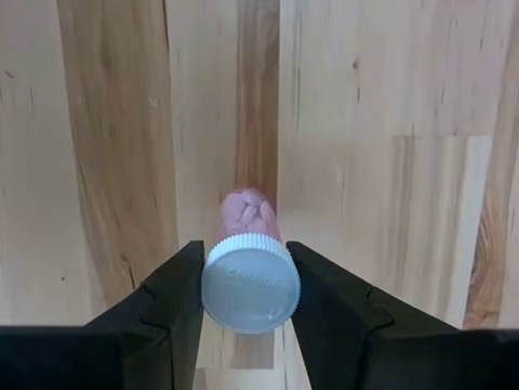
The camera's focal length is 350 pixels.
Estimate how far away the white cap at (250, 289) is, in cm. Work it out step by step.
True size ≈ 2.7 cm
Opposite edges: (250, 233), (250, 333)
Size in the image = 333 - 233 = 100 px
Distance = focal length * true size / size in the image = 350 * 2.7 / 100 = 9.5 cm
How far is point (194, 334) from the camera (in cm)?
8.2
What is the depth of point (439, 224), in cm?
15.3
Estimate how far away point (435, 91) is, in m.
0.140
